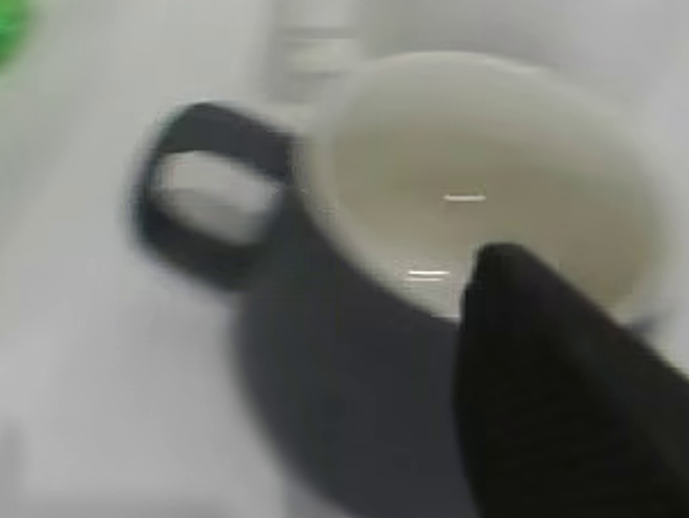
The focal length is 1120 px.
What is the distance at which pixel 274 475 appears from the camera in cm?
27.1

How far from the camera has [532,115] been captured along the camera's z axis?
0.267m

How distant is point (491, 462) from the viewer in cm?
11.7

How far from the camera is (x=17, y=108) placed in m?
0.330

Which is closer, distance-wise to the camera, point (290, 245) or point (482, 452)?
point (482, 452)

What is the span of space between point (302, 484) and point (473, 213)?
0.256ft

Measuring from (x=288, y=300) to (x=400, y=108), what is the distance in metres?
0.057

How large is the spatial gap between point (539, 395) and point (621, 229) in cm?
16.0

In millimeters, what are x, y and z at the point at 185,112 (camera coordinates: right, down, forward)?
(-36, -33, 255)

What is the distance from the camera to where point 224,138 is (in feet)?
0.831

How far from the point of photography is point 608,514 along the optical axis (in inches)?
3.57

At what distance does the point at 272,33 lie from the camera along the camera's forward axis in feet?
1.123

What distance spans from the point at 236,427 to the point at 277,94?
0.395 feet

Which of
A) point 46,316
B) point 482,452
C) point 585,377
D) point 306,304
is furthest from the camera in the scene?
point 46,316

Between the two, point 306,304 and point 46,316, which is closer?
point 306,304

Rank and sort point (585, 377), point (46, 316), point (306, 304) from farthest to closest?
point (46, 316) > point (306, 304) > point (585, 377)

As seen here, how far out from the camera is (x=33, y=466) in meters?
0.260

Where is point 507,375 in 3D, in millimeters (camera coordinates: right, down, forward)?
(15, 11, 110)

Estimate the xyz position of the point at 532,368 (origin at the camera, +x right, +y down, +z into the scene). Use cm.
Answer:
(1.6, 0.9, 10.4)

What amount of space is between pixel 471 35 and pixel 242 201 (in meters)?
0.078

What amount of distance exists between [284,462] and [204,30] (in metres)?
0.164

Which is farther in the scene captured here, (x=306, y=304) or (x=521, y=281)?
(x=306, y=304)

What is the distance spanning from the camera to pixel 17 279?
0.949 feet
